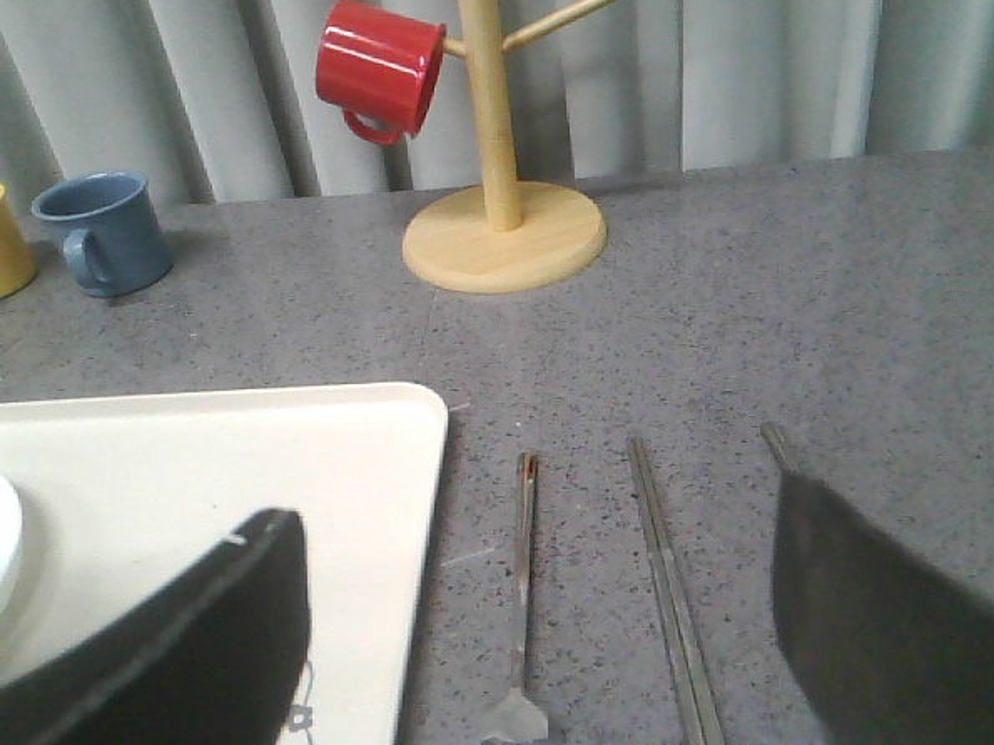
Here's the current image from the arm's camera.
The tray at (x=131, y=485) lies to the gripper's left.
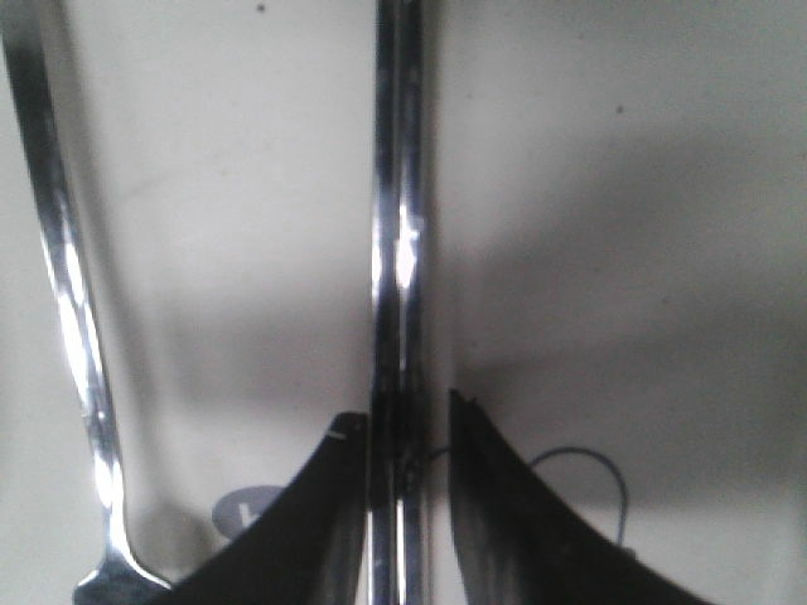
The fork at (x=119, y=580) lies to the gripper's left.
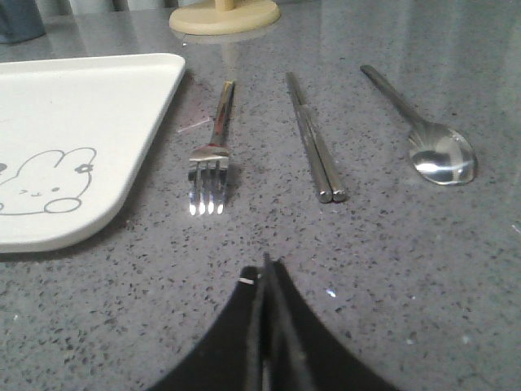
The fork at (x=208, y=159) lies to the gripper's left.
